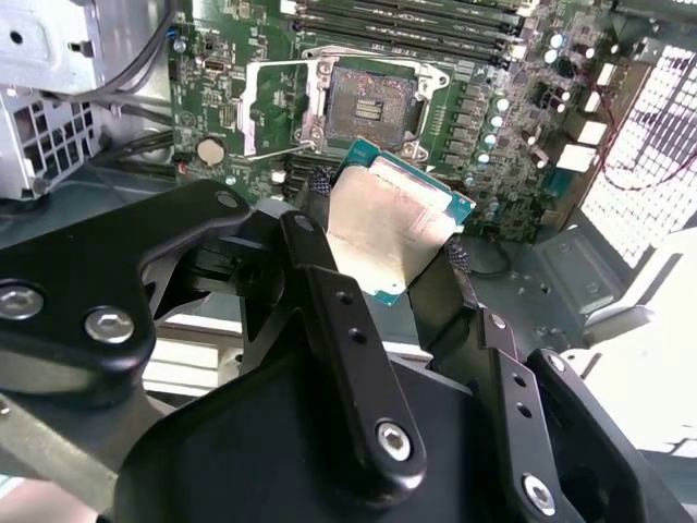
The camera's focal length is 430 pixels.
The spot at (467, 34) sits 0.281 metres from the camera.
The distance between the lens and the cpu seen at (393, 219) is 0.142 metres.
The spot at (402, 376) lies at roughly 0.086 metres from the camera.
